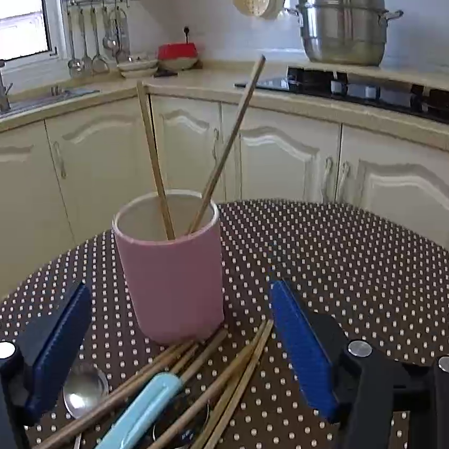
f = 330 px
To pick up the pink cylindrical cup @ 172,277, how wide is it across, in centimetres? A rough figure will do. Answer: It measures about 8 centimetres.
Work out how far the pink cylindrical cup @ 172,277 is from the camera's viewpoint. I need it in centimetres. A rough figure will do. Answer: Approximately 23 centimetres.
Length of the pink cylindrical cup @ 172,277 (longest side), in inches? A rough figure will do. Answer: 5 inches or so.
